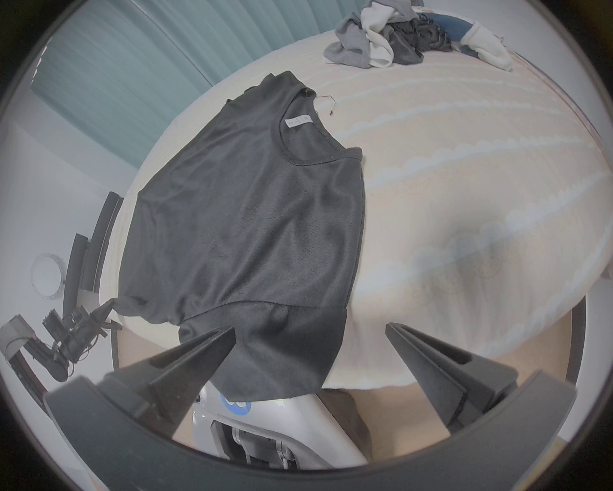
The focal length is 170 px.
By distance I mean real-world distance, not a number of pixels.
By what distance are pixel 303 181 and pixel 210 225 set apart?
0.399 ft

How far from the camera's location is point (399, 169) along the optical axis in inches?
4.88

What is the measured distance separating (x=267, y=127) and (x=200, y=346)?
0.846 feet

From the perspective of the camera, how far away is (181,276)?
0.176m

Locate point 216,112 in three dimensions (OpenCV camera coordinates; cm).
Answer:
(-26.8, -39.7, 37.9)

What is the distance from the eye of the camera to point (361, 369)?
0.091m

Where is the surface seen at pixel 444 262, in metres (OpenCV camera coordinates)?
(0.092, 0.012, 0.090)

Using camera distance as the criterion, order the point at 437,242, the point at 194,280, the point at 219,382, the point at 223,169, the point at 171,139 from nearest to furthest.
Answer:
the point at 437,242 < the point at 219,382 < the point at 194,280 < the point at 223,169 < the point at 171,139

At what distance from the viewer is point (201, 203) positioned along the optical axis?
8.05 inches

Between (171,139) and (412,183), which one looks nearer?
(412,183)

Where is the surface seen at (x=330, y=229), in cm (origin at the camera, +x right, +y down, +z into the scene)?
(1.8, -1.1, 12.2)

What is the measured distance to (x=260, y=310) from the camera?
0.124 m

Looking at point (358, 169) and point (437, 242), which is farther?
point (358, 169)

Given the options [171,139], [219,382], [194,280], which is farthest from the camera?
[171,139]

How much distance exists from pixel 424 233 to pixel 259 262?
130 millimetres

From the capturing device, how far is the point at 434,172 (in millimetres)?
111

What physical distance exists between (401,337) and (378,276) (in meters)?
0.043

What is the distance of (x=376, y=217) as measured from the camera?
0.119 m

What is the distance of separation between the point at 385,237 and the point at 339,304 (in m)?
0.057

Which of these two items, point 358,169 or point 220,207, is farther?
point 220,207

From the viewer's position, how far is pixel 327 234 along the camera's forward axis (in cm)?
12.1

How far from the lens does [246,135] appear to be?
21.9cm

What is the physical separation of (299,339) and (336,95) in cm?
30.7
